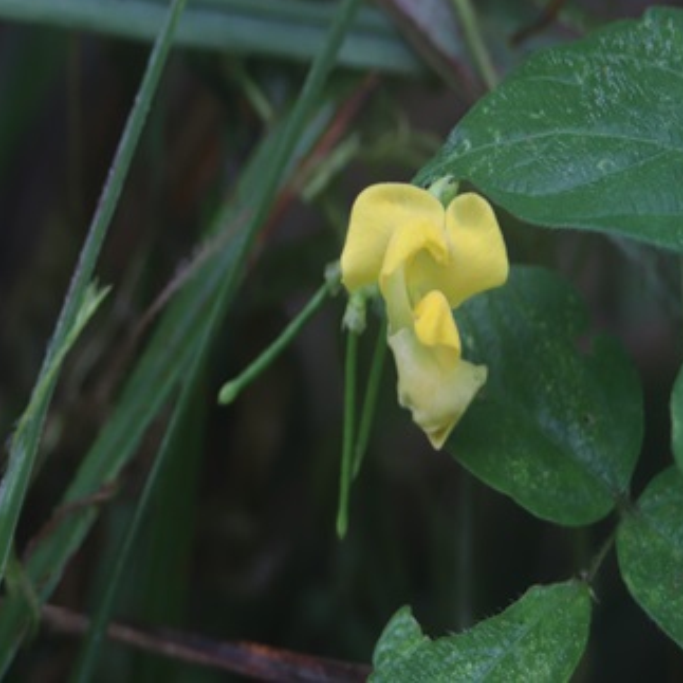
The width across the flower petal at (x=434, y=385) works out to 1 cm.
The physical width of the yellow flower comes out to 2 cm.
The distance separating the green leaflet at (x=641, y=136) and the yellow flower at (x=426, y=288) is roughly 3 cm.
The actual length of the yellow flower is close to 3 cm.
